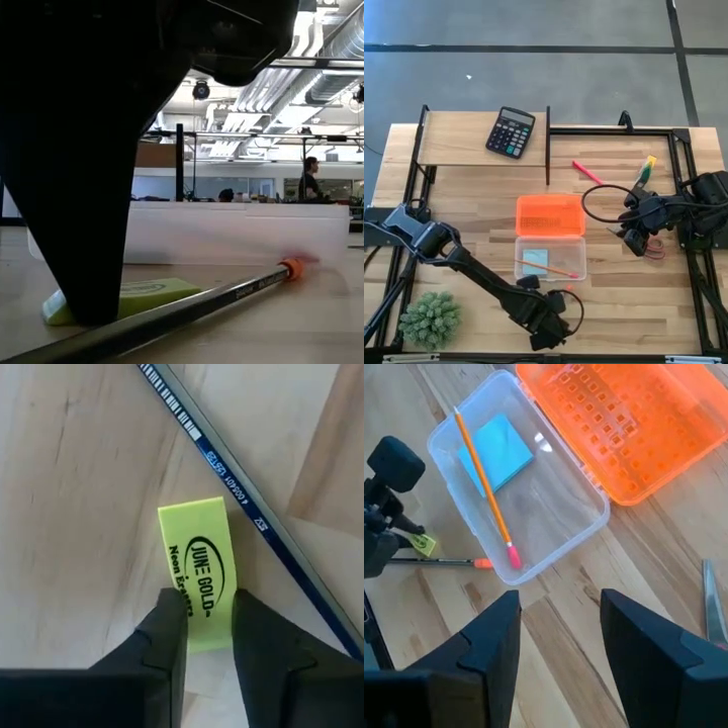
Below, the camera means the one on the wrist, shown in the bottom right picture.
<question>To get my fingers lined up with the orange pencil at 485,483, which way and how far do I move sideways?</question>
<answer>left: 6.6 cm</answer>
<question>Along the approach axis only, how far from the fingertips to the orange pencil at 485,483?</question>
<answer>~28.2 cm</answer>
